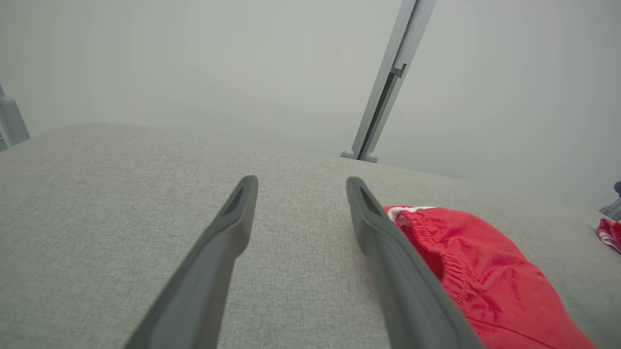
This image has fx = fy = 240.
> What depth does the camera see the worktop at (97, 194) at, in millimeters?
Approximately 232 millimeters.
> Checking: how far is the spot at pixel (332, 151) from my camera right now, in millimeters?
Estimated at 714 millimeters.
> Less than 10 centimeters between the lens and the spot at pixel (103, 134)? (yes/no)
no
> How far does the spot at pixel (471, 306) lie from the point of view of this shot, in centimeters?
Around 16.0 centimeters.
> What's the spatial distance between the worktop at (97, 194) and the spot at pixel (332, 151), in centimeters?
Somewhere around 56.4 centimeters.
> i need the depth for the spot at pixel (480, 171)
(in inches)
The spot at pixel (480, 171) sits about 30.4 inches away.
